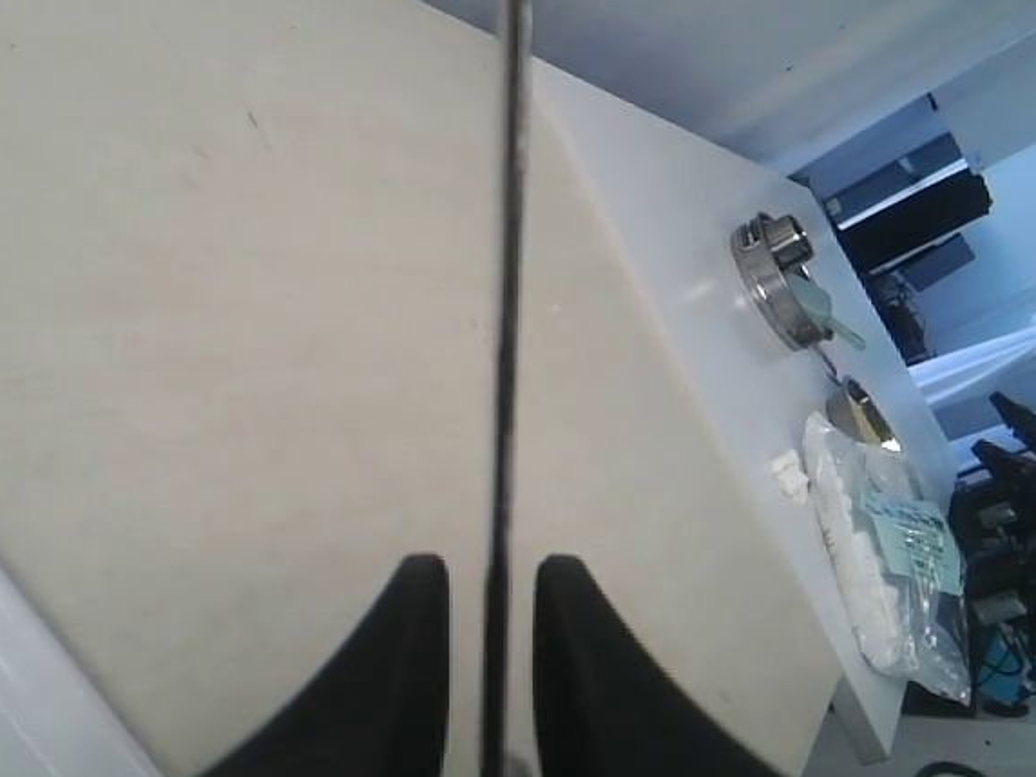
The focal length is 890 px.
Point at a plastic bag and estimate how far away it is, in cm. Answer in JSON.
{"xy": [893, 551], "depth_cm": 91.8}
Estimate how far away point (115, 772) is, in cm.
26.8
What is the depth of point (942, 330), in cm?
525.1
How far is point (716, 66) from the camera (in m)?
1.433
